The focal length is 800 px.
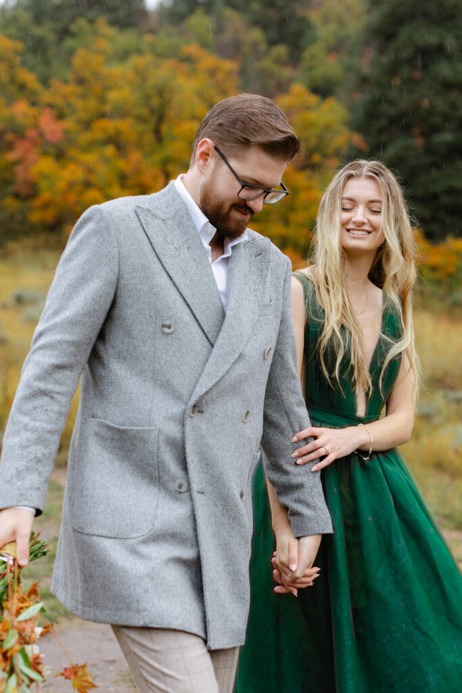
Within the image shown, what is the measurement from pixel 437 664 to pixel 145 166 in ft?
64.0

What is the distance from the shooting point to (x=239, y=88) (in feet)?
97.1

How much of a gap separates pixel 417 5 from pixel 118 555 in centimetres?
2542

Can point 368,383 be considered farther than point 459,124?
No

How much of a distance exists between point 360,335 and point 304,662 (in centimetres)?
125

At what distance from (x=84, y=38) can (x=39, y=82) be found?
2.80 m

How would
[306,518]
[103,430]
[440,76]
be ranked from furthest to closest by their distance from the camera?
[440,76], [306,518], [103,430]

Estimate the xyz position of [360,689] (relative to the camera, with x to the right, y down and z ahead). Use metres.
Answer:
(0.46, 1.22, 2.85)

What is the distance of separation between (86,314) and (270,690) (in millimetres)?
1799

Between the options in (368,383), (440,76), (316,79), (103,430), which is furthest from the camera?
(316,79)

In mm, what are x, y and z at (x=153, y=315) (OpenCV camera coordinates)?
(-198, -81, 2066)

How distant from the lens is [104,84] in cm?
2438

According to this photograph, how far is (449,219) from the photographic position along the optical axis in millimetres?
23375

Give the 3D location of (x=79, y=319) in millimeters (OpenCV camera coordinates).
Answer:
(-369, -65, 1959)

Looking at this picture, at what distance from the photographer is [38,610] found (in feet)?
5.61

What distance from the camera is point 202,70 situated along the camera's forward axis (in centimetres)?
2439

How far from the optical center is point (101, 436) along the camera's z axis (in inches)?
80.3

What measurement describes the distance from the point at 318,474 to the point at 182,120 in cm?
2008

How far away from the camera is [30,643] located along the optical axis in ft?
5.58

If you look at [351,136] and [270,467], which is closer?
[270,467]

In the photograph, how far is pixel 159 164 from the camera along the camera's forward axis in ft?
69.3

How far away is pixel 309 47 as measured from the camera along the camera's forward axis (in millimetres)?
31688

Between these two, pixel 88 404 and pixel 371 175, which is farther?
pixel 371 175
